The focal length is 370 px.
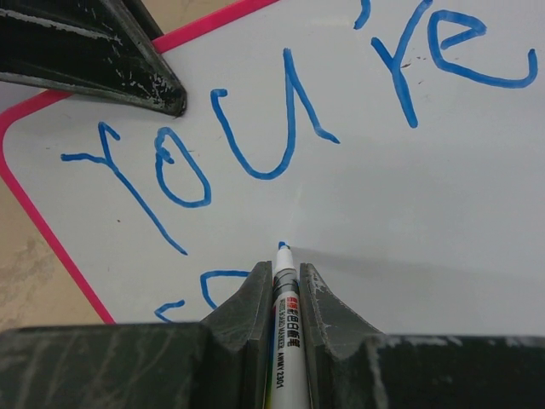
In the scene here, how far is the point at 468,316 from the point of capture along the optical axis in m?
0.18

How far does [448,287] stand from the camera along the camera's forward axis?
0.18 m

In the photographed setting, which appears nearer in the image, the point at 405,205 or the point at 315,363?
the point at 315,363

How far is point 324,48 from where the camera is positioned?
0.486 ft

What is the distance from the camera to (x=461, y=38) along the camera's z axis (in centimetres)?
13.9

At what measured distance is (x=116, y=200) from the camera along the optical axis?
0.18 m

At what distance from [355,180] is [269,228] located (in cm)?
4.8

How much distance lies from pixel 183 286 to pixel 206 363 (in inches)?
6.57

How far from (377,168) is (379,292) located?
2.62 inches

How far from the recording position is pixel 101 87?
0.16 meters

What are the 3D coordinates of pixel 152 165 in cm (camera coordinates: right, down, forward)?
(-5.6, -1.8, 17.6)

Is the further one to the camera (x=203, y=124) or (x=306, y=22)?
(x=203, y=124)

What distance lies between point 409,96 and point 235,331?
0.12 meters

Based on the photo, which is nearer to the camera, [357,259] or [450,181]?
[450,181]

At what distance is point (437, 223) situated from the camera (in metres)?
0.17

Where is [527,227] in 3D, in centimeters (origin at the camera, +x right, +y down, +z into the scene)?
(11.8, 1.0, 16.3)

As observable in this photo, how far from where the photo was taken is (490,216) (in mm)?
163
